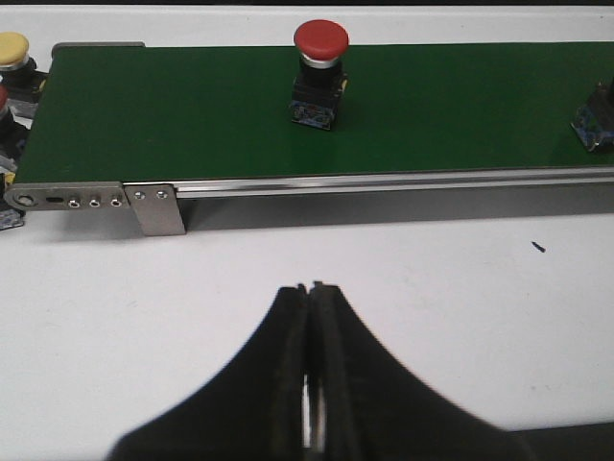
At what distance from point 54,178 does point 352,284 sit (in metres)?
0.233

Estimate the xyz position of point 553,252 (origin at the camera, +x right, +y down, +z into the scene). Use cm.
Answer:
(20.9, 3.7, 40.3)

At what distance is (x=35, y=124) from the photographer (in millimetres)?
362

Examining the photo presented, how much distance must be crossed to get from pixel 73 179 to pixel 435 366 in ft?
0.955

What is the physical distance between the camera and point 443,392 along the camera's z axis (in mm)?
334

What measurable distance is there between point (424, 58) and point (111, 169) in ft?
0.934

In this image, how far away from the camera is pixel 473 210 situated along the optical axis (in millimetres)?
424

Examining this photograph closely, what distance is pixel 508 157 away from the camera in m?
0.367

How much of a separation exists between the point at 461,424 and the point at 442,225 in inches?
14.31

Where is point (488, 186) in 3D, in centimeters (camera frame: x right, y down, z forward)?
(14.3, -1.8, 37.4)

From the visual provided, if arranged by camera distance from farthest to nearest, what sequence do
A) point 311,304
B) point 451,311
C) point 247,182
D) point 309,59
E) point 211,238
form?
point 211,238 > point 451,311 > point 247,182 > point 309,59 > point 311,304

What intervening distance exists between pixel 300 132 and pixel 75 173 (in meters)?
0.167

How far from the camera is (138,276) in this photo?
37.0 centimetres

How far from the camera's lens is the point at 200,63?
0.410 metres

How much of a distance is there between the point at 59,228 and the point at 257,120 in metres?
0.186

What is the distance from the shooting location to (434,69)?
422mm

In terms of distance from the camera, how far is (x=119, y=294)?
36.1 centimetres

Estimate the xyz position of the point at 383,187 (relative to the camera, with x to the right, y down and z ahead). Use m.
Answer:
(0.058, -0.016, 0.362)

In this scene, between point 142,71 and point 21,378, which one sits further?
point 142,71

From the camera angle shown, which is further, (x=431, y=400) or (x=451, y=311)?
(x=451, y=311)

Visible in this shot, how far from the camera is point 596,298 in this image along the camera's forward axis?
381mm

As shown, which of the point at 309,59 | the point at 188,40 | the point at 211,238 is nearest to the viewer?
the point at 309,59

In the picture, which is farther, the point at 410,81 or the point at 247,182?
the point at 410,81
